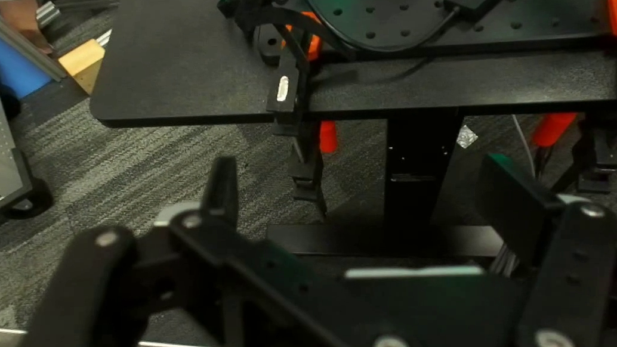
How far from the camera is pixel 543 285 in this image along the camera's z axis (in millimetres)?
84

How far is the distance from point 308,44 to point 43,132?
150.5 cm

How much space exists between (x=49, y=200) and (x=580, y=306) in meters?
1.567

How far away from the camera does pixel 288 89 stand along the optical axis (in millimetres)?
344

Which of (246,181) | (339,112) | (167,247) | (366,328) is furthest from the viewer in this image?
(246,181)

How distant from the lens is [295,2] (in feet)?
1.361

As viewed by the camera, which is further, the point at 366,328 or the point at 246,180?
the point at 246,180

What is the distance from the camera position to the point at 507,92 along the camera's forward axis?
1.132 feet

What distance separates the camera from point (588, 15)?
1.151ft

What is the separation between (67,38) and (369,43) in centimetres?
176.0

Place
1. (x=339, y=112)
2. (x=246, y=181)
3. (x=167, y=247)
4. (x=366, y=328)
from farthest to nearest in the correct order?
1. (x=246, y=181)
2. (x=339, y=112)
3. (x=167, y=247)
4. (x=366, y=328)

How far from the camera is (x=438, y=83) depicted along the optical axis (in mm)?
360

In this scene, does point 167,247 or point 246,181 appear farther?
point 246,181

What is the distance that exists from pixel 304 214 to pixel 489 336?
44.34 inches

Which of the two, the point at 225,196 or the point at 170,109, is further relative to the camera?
the point at 170,109

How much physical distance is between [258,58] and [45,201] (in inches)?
49.51

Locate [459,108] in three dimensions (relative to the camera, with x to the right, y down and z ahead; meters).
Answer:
(0.119, -0.052, 0.349)

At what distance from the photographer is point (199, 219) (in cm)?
10.6

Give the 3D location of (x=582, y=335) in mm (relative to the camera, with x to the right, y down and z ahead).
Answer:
(44, 26, 73)

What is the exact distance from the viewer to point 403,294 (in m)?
0.089

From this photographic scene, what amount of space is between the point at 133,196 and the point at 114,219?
8.6 cm

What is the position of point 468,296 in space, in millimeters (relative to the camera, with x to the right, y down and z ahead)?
(32, 24, 89)

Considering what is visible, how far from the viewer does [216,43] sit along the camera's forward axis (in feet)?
1.388
